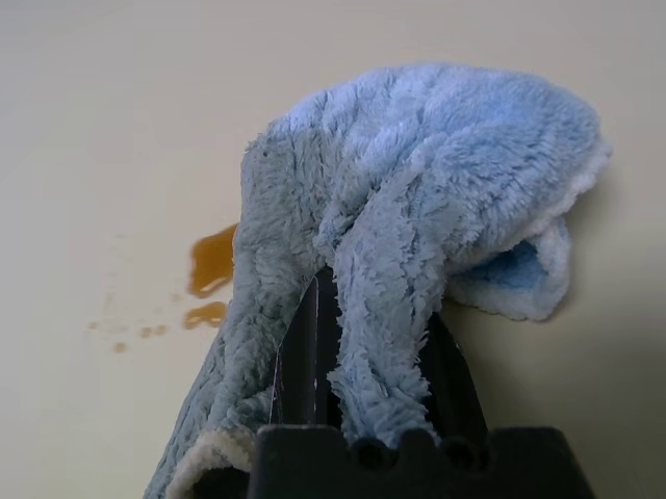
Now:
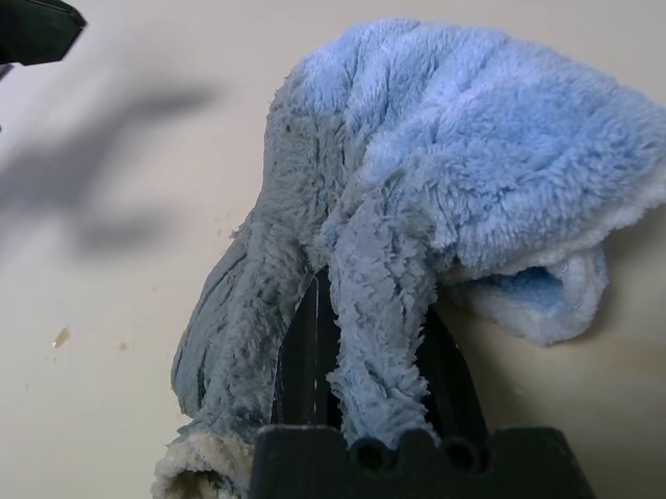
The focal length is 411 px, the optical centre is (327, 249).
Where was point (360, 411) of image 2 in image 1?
moved
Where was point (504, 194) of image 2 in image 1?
moved
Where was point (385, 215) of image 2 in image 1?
moved
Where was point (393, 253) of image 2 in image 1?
moved
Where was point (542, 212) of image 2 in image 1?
moved
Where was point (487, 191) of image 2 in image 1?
moved
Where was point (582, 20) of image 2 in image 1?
[146, 318]
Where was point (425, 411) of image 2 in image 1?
on the gripper
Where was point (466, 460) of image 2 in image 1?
on the gripper
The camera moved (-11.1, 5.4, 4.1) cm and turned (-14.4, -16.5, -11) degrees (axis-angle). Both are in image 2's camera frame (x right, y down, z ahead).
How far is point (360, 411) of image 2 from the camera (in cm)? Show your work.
In image 1: it moved, so can't triangulate
Depth by eye ≈ 8.0 cm
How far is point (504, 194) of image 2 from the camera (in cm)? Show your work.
In image 1: it moved, so can't triangulate
Depth by eye ≈ 9.0 cm
